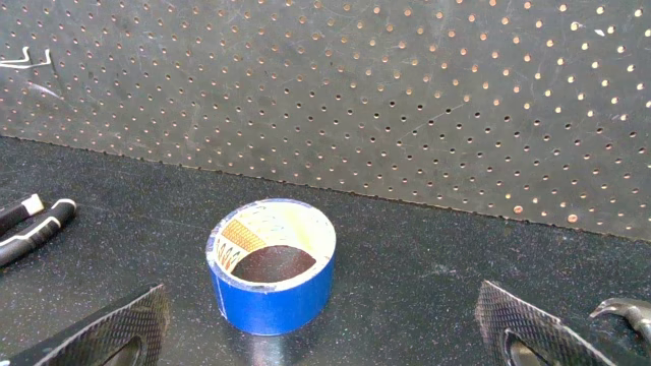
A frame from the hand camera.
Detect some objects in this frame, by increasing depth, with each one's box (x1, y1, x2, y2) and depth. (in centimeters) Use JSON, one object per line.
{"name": "blue tape roll", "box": [206, 199, 336, 336], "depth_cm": 20.9}
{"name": "black tool handle", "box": [0, 199, 76, 267], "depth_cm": 28.0}

